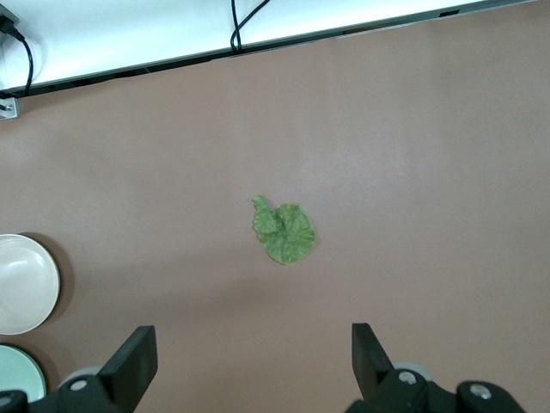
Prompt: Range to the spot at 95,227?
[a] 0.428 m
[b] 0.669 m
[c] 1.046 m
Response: b

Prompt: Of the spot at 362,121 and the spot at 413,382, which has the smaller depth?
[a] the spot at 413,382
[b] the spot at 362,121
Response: a

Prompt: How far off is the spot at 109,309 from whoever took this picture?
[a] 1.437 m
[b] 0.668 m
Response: b

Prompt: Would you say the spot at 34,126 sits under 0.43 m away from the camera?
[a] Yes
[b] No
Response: b

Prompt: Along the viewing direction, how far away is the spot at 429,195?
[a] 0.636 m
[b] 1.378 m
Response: a

